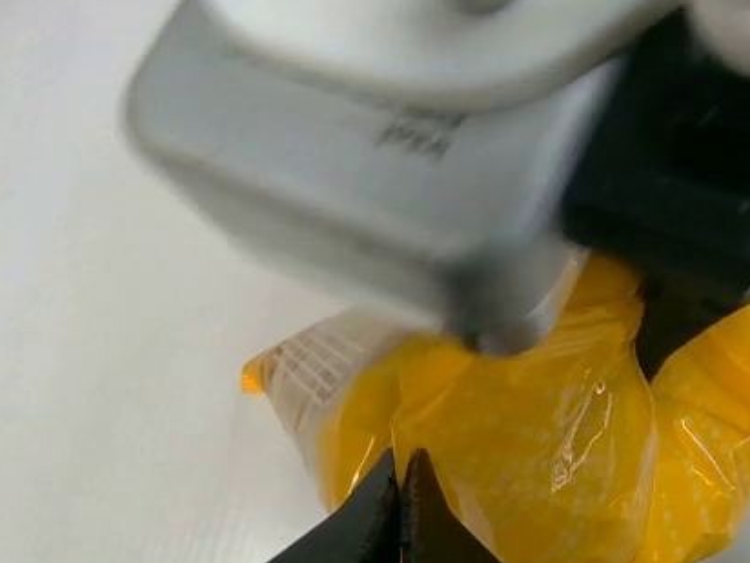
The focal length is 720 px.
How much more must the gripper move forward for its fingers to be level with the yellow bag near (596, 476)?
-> 0.5 in
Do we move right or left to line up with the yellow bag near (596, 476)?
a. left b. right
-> b
